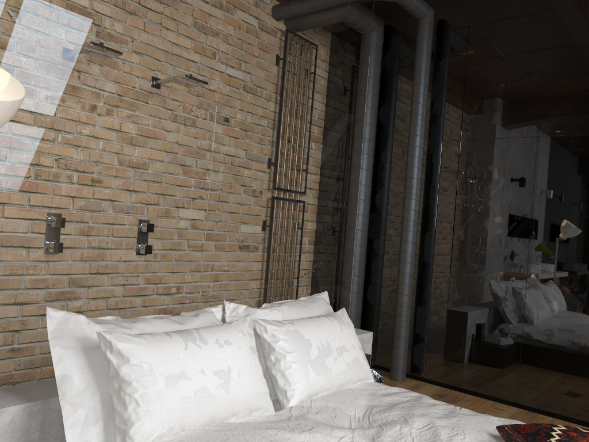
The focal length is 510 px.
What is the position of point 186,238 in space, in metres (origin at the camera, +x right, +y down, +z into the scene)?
(-0.54, 0.09, 2.53)

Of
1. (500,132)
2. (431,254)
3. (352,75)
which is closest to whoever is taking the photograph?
(352,75)

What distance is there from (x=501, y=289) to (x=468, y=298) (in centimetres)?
27

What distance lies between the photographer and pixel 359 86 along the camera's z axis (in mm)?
3645

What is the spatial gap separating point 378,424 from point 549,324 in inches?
84.5

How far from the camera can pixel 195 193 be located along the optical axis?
256 centimetres

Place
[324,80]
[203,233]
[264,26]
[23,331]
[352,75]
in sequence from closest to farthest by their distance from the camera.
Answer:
[23,331] < [203,233] < [264,26] < [324,80] < [352,75]

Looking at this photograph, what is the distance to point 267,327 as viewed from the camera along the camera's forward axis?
7.70 ft

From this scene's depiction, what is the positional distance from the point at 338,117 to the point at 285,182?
2.31 feet

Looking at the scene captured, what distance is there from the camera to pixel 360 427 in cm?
211

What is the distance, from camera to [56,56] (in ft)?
6.54

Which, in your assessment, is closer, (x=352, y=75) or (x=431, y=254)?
(x=352, y=75)

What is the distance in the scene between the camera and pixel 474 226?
406 centimetres

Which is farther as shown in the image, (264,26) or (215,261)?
(264,26)

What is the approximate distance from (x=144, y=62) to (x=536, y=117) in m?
2.91

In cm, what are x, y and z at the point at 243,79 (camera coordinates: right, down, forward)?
(-28, -77, 277)

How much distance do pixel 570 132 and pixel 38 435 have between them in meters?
3.70

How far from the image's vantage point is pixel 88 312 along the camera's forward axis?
2155 mm

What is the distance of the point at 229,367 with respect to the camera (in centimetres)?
198

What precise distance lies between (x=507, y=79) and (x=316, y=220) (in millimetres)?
1973

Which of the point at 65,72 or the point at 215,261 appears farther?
the point at 215,261

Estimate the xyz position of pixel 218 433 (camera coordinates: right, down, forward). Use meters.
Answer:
(-0.27, 0.74, 1.78)

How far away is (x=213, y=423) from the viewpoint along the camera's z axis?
1.89 meters
